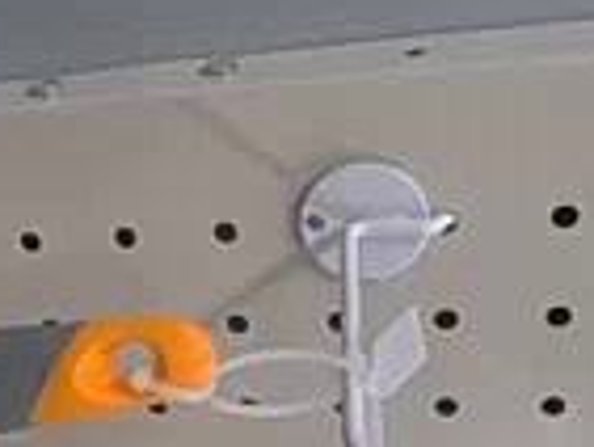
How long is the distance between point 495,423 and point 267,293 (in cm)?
7.6

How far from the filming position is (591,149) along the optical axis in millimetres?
234

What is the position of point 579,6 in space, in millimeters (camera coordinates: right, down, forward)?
(68, -53, 245)

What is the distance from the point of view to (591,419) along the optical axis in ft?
0.87

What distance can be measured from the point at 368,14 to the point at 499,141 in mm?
48

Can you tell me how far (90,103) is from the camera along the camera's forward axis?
0.24 metres

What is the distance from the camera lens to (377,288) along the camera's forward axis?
25.4cm

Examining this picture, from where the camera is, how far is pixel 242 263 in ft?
0.84

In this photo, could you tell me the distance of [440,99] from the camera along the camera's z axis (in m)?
0.23

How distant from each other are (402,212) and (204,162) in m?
0.05

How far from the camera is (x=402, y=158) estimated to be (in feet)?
0.79

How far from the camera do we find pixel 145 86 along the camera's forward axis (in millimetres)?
246

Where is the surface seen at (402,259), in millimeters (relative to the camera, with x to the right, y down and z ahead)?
(27, 10, 246)

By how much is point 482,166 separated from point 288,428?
9.8 centimetres

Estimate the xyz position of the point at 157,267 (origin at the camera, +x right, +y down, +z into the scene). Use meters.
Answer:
(-0.040, 0.013, 0.258)

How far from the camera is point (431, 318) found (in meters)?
0.26
